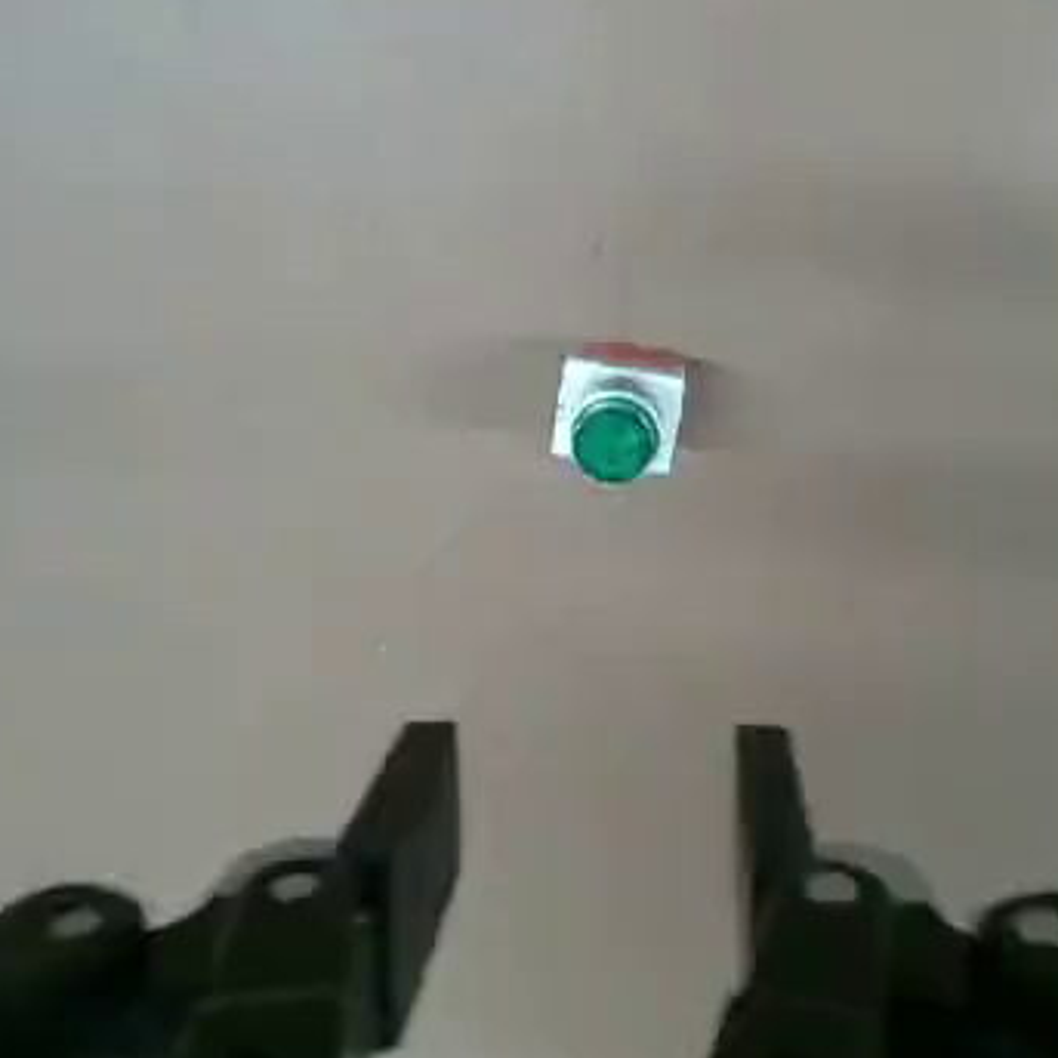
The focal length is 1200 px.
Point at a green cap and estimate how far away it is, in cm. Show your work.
Location: (618, 433)
Edge pixels: (615, 393), (615, 482)
Apparent size = 482 - 393 = 89 px
Physical size ≈ 2.5 cm
Depth = focal length * physical size / apparent size = 1200 * 2.5 / 89 = 33.7 cm
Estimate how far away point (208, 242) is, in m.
0.394
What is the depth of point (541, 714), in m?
0.432
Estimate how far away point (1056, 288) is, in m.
0.398
